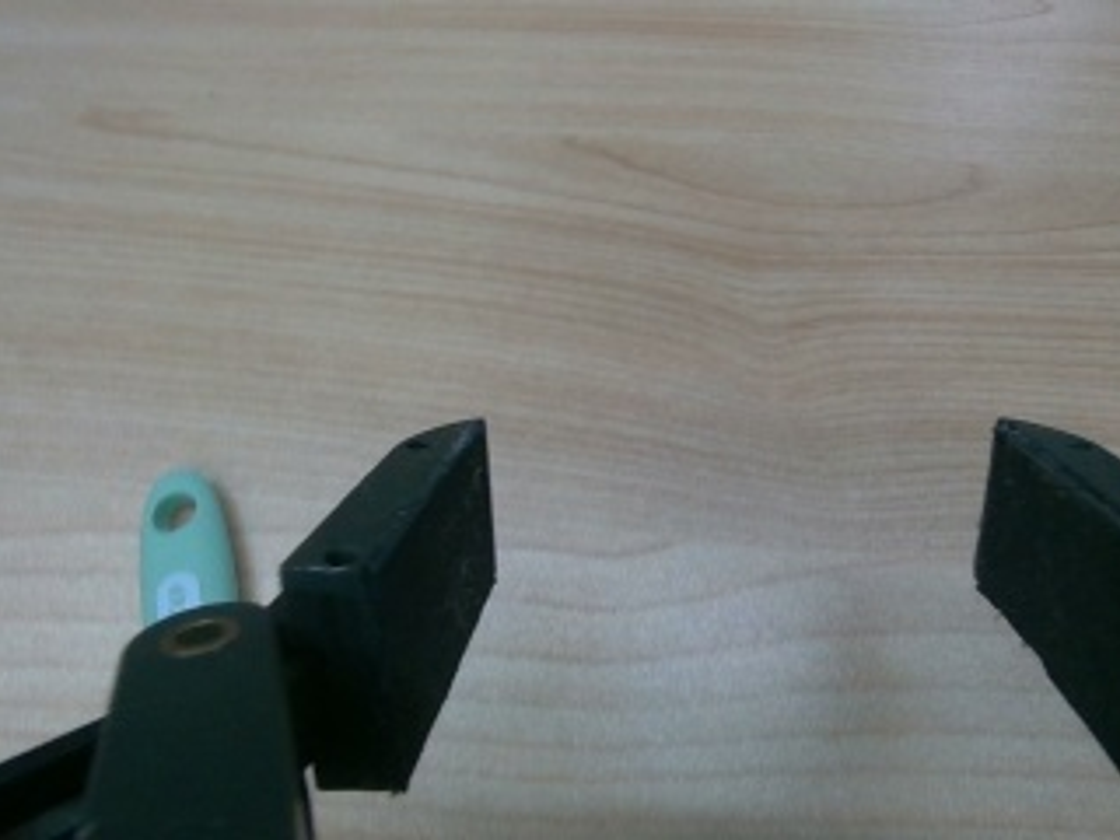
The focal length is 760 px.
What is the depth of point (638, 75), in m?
0.190
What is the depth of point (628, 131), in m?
0.182
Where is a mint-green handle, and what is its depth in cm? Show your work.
Location: (187, 568)
Endpoints: (141, 547), (229, 547)
Span in the image = 229 - 141 = 88 px
True span ≈ 1.5 cm
Distance = focal length * true span / span in the image = 760 * 1.5 / 88 = 13.0 cm
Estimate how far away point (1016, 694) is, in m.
0.130
